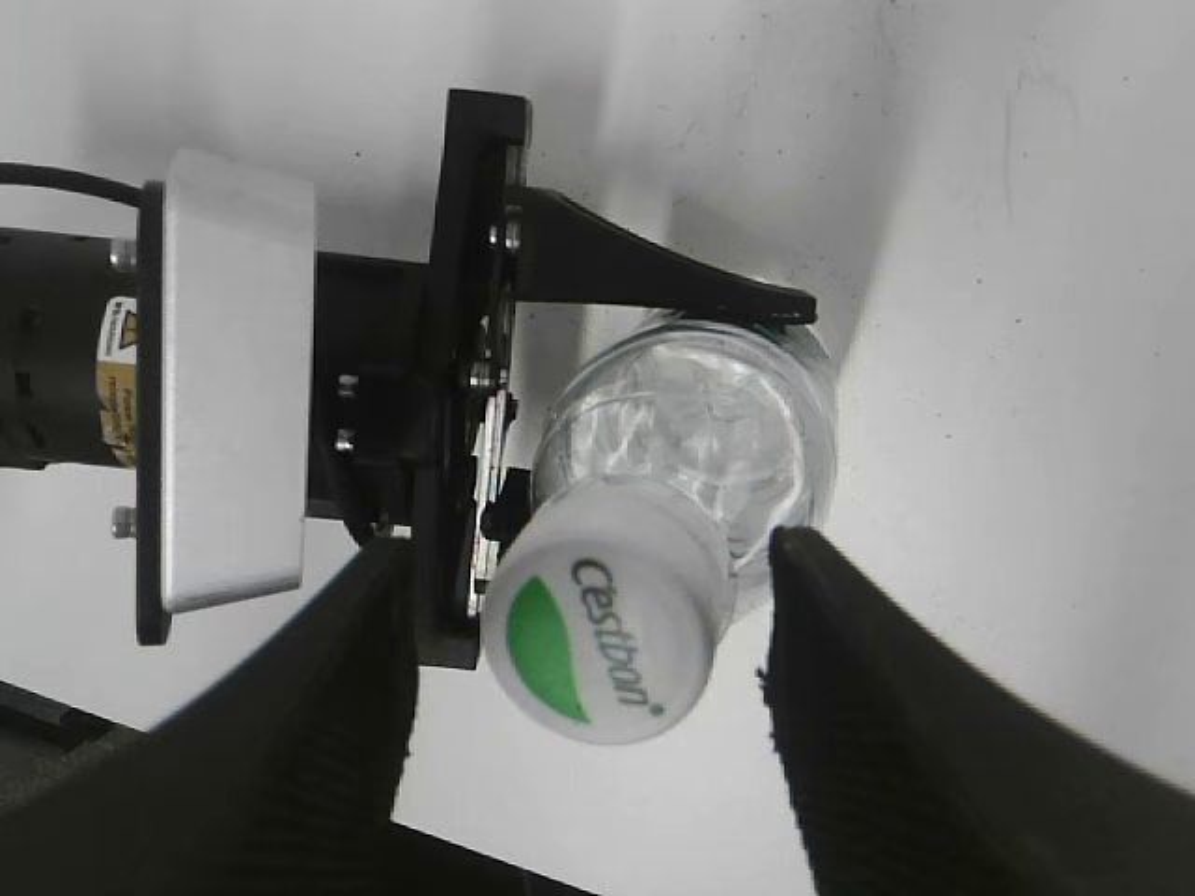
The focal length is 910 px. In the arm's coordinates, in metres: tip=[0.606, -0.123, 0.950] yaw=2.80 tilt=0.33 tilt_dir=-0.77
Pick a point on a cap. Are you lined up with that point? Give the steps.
Cap: pixel (602, 637)
Where the gripper would land: (593, 605)
Gap right in the picture ≈ 0.003 m
Gap up in the picture ≈ -0.002 m
Picture right, in the arm's axes = (cos(yaw), sin(yaw)) = (cos(2.80), sin(2.80)) = (-0.942, 0.335)
Picture up, in the arm's axes = (-sin(yaw), cos(yaw)) = (-0.335, -0.942)
Move = gap right × picture right + gap up × picture up = 0.003 × (-0.942, 0.335) + (-0.002) × (-0.335, -0.942) = (-0.002, 0.003) m
New position = tip + move = (0.606, -0.123) + (-0.002, 0.003) = (0.604, -0.120) m
Distance to move = √((-0.002)² + 0.003²) = 0.004 m
Lined up (within 0.02 m)? 0.004 < 0.02, so yes
